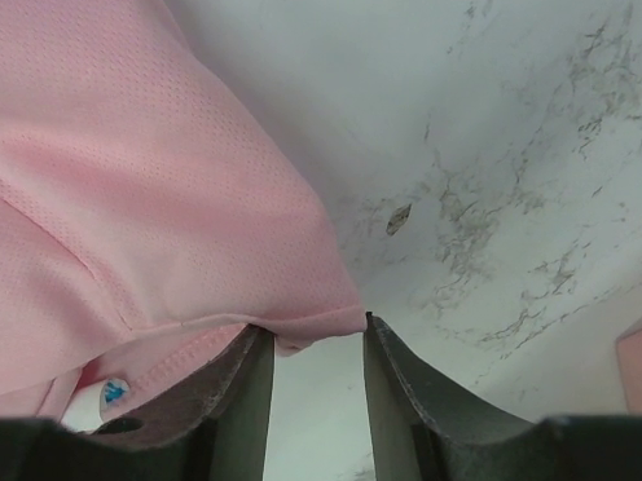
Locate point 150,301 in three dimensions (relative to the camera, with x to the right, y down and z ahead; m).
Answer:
(-0.052, 0.019, 0.154)

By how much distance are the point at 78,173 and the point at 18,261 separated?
3.4 cm

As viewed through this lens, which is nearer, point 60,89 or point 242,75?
point 60,89

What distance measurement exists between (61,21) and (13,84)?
0.068ft

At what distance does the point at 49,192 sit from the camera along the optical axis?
0.141 m

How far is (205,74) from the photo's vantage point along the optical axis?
13.3 cm

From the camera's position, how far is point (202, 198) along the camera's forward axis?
140 millimetres

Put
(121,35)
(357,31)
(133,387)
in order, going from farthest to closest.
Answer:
(133,387), (357,31), (121,35)

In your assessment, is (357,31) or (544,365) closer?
(357,31)

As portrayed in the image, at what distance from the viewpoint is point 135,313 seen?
0.519 feet

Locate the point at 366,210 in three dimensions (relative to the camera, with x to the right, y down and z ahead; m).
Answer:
(0.016, -0.010, 0.176)

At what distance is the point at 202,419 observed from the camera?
0.077 meters

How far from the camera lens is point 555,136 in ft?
0.574

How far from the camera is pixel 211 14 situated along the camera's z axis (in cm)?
14.7

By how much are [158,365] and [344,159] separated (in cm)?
9.7

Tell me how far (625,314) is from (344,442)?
0.428 ft

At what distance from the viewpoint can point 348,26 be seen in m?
0.153

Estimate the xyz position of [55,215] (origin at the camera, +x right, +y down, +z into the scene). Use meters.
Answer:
(-0.076, -0.007, 0.144)

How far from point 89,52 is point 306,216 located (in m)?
0.068

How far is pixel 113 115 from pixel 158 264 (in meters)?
0.042

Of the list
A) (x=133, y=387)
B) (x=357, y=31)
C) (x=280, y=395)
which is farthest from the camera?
(x=280, y=395)

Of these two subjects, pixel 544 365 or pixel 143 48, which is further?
pixel 544 365

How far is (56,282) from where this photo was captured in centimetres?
15.2
